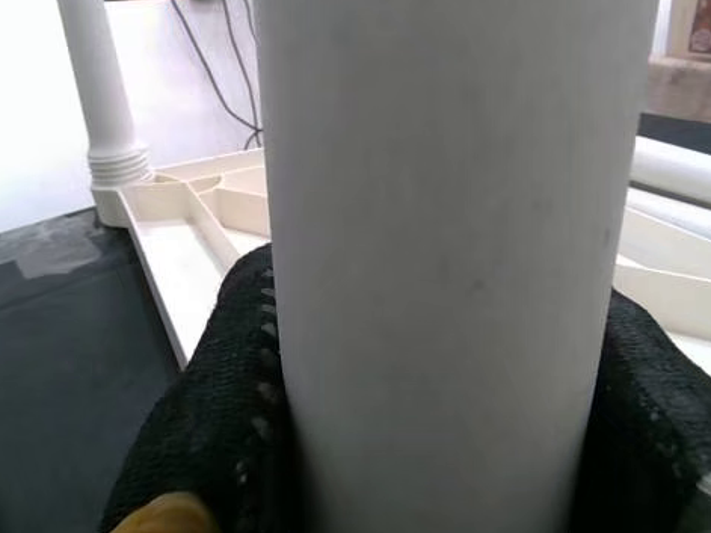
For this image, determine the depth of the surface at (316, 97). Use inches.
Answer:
2.0 in
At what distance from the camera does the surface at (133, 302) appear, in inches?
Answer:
17.2 in
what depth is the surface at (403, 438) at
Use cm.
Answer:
5.7 cm
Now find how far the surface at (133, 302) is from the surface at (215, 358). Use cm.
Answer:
39.8 cm
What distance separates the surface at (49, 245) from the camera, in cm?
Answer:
52.2 cm
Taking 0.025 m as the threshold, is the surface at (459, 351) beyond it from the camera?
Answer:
Yep
